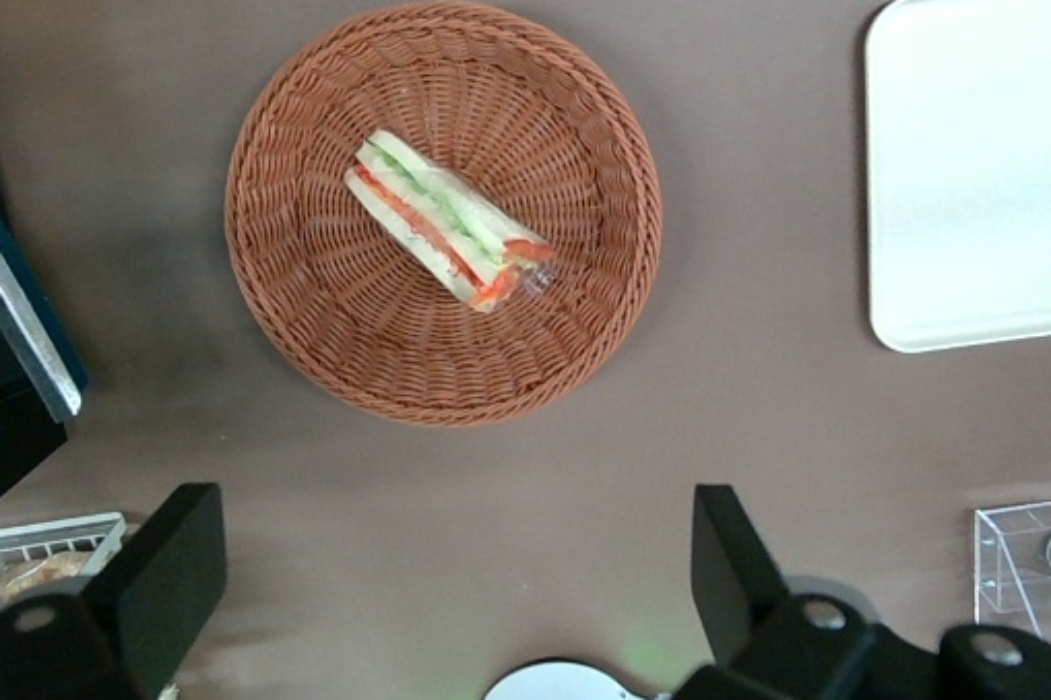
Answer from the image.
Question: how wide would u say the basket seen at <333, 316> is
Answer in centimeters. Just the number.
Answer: 29.3

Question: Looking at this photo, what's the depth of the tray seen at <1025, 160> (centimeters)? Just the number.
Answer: 58.0

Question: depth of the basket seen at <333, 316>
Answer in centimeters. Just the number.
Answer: 59.1

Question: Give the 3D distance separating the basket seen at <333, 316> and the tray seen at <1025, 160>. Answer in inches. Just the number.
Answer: 20.4

